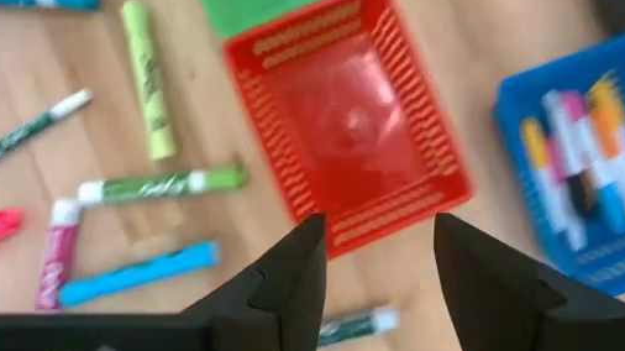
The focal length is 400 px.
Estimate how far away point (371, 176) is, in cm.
30.7
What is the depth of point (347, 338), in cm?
28.9
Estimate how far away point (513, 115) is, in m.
0.260
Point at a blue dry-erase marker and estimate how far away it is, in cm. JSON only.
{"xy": [199, 256], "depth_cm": 29.0}
